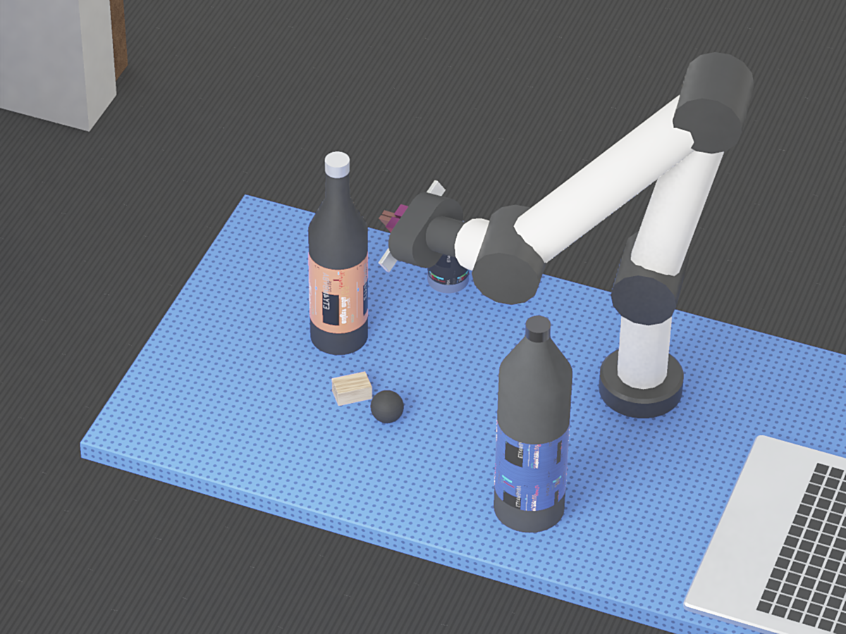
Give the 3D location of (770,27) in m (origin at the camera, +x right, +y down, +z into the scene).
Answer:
(0.679, -0.566, 5.957)

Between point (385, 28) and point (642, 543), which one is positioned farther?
point (385, 28)

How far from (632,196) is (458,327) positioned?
477mm

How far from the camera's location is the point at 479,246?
3.653m

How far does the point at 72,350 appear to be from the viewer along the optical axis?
5271mm

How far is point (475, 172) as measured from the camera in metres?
5.627

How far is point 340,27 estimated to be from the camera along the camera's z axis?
594.0cm

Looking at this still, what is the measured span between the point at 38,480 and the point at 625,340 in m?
1.518

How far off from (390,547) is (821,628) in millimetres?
537

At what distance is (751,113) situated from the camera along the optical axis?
576.3 centimetres

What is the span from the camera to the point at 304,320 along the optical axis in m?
4.014

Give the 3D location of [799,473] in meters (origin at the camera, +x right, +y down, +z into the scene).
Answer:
(0.470, 0.195, 3.804)

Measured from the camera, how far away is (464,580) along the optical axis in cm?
489.2

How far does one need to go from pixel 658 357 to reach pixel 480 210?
1.733 metres

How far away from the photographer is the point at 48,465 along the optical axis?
5.070 metres

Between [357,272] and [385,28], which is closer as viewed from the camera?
[357,272]

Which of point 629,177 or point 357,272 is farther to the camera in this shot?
point 357,272
